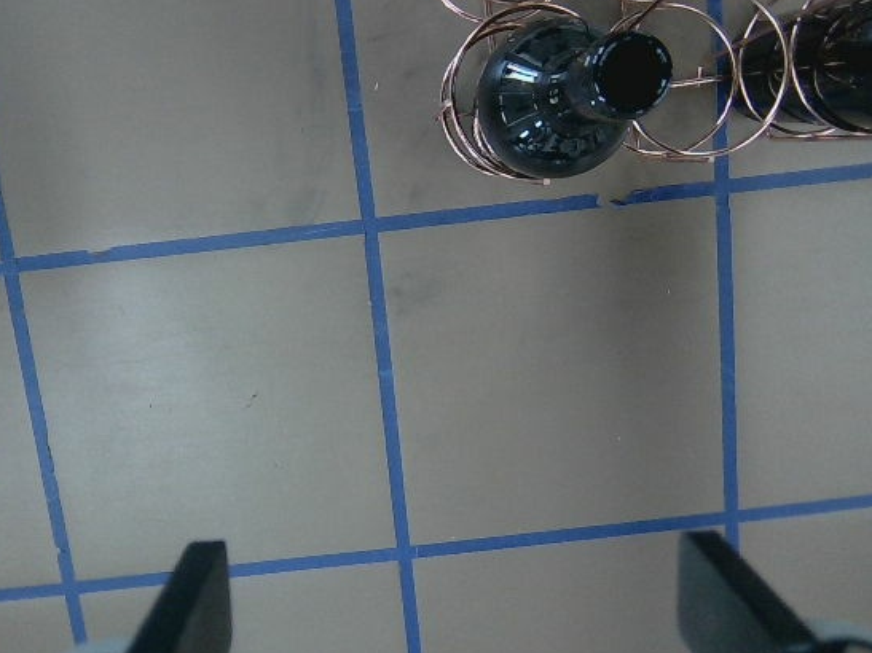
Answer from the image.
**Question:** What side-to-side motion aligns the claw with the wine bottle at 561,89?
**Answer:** 5.1cm to the right or so.

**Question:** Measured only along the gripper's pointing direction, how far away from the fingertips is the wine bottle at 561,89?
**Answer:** The wine bottle at 561,89 is 13.2cm ahead.

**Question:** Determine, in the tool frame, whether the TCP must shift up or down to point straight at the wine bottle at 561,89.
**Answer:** Shift up.

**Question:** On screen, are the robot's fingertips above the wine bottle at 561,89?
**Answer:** No.

